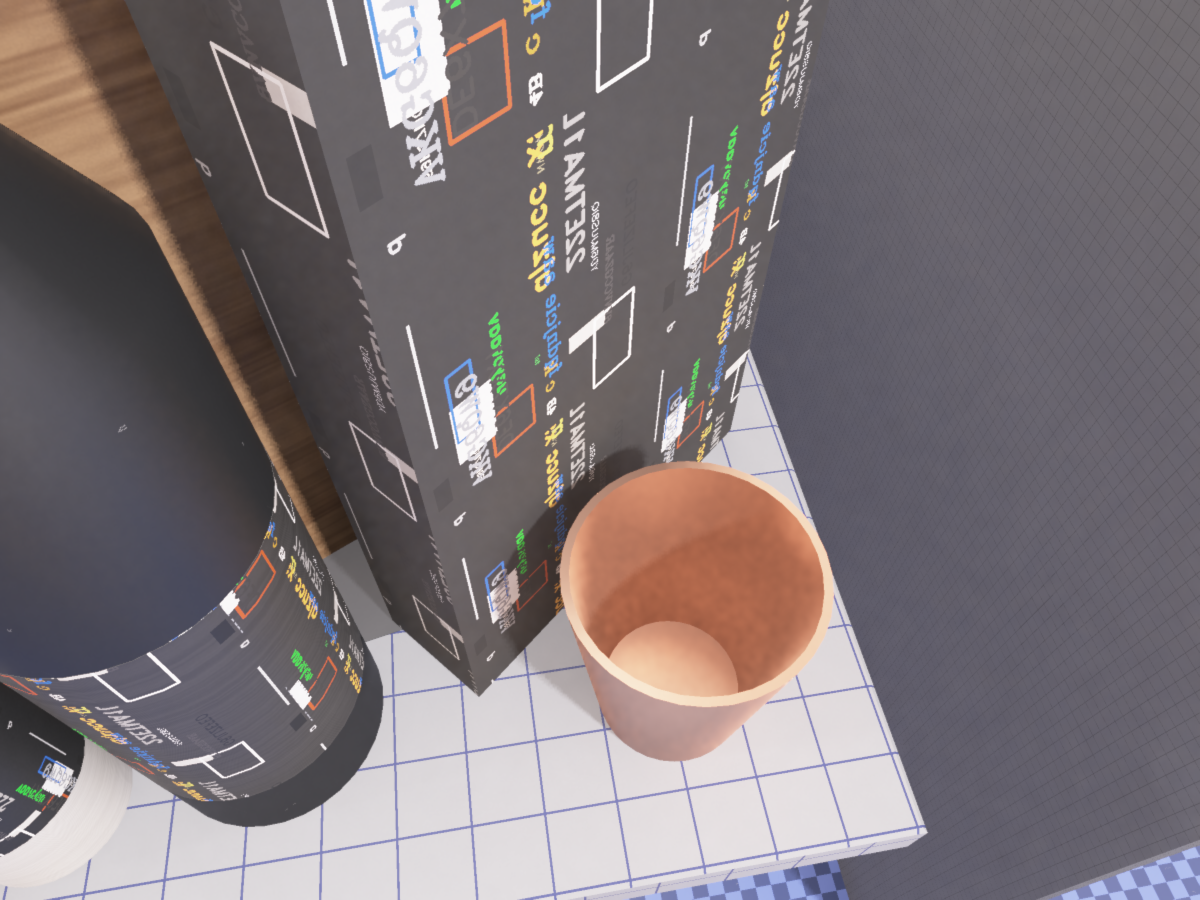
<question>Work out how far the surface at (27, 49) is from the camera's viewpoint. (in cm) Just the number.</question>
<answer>19</answer>
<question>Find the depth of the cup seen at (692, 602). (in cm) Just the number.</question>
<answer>36</answer>
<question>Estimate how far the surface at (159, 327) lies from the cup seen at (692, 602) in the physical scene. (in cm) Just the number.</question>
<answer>25</answer>
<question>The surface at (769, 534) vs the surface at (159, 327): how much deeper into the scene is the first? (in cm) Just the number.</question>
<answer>14</answer>
